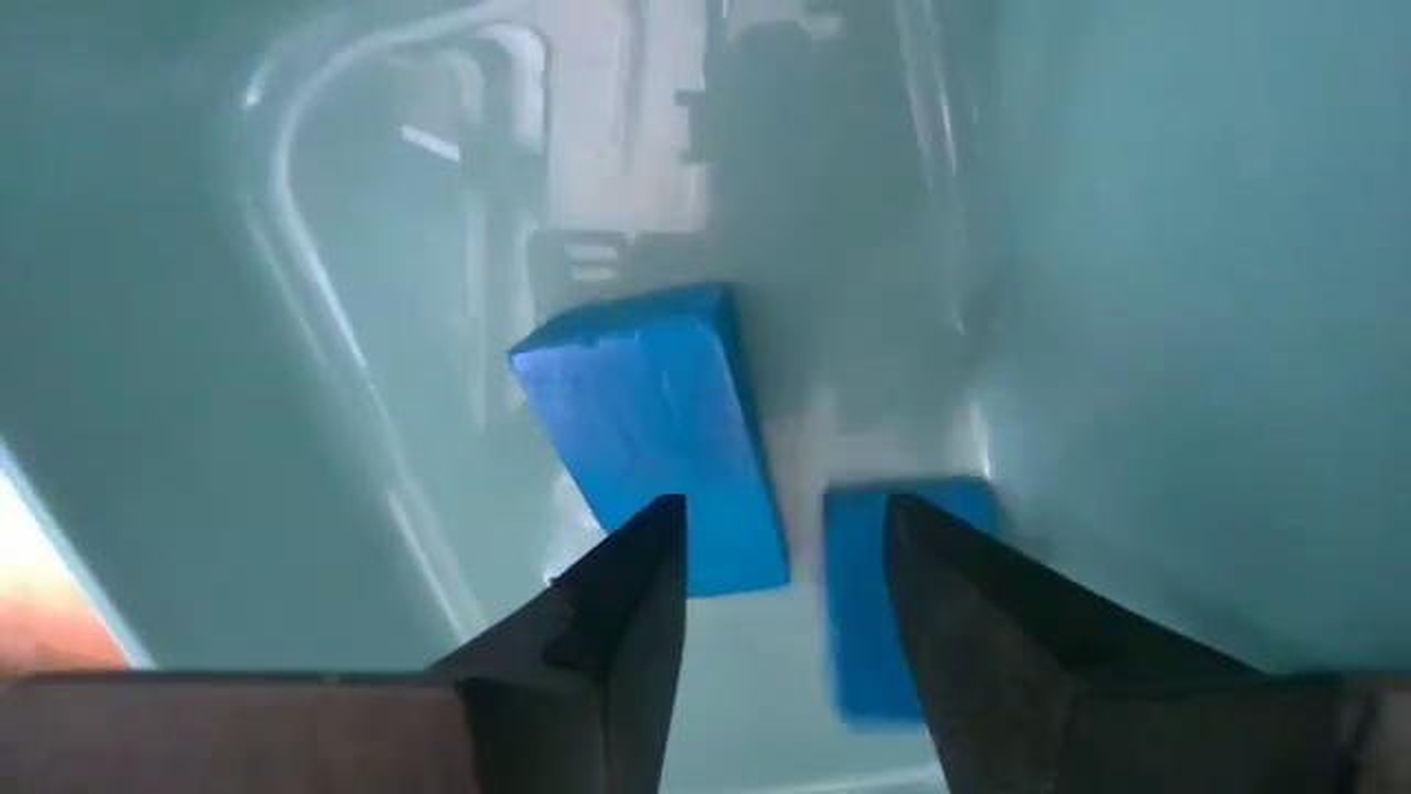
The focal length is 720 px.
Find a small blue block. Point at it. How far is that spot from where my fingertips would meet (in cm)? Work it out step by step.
Where the fingertips would meet: at (778, 529), depth ~ 11.0 cm
Small blue block: at (629, 371), depth ~ 11.0 cm
Ahead = object depth - fingertip depth = 11.0 - 11.0 = 0.0 cm
Right of the fingertips ~ -2.3 cm
Down from the fingertips ~ -2.4 cm
Straight-line distance = sqrt(ahead**2 + right**2 + down**2) = sqrt(0.0**2 + (-2.3)**2 + (-2.4)**2) = 3.3 cm
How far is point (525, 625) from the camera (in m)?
0.066
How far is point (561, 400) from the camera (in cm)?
11.2
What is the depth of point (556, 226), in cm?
13.2
